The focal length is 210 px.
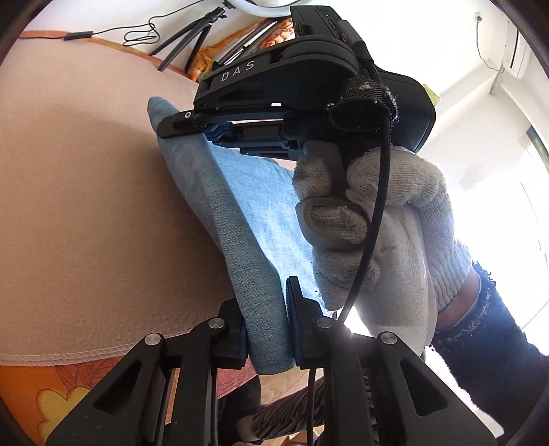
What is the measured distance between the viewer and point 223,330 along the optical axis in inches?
2.95

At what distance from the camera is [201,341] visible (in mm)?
67

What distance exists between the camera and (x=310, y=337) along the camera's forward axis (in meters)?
0.074

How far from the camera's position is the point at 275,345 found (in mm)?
81

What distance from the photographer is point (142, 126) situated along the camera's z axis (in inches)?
7.59

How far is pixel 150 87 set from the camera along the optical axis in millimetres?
244

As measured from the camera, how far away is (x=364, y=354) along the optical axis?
64mm

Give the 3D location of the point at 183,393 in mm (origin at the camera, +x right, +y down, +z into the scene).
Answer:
(-25, 48, 43)

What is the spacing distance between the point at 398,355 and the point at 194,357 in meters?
0.071

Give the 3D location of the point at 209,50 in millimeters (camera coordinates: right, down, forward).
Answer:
(-147, -430, 364)

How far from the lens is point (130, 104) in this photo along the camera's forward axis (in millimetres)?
190

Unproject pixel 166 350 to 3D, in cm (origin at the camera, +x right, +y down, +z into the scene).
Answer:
(-4.0, 4.8, 6.5)

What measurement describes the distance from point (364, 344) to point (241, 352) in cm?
4.8

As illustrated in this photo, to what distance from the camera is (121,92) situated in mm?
186
